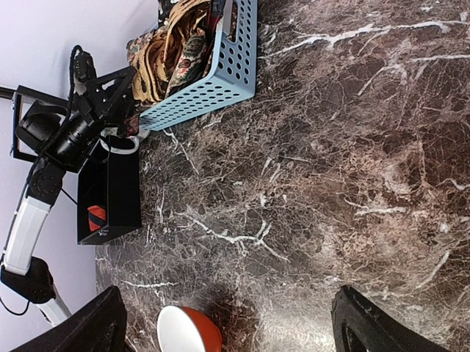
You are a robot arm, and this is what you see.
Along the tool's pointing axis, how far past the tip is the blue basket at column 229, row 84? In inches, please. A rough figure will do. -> Something like 10 inches.
